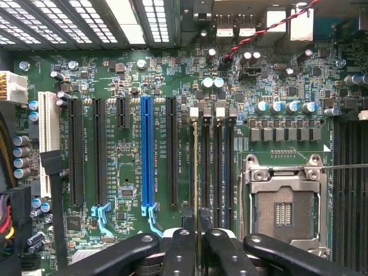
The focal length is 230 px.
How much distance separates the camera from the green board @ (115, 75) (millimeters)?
Somewhere near 193 mm.
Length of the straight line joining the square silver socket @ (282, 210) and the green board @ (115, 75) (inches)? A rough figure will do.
Looks like 7 in.
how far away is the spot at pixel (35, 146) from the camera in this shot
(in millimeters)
The camera is 194 mm from the spot at pixel (35, 146).
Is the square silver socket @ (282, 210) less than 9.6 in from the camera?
Yes
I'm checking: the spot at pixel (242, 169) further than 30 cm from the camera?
No
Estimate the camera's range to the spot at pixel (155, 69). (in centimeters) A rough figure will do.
19 cm, roughly.
